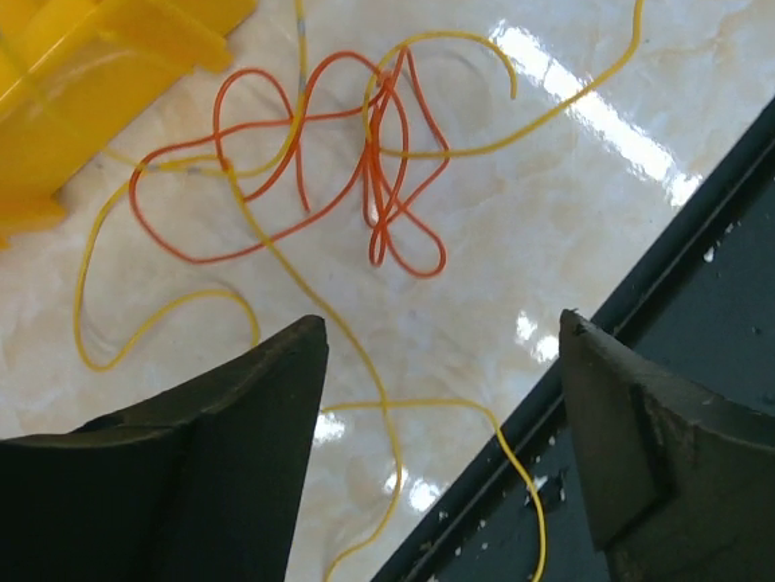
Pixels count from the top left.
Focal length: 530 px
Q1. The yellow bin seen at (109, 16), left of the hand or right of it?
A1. For the yellow bin seen at (109, 16), it's left.

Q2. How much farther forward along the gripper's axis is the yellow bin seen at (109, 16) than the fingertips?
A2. Around 44 mm to go.

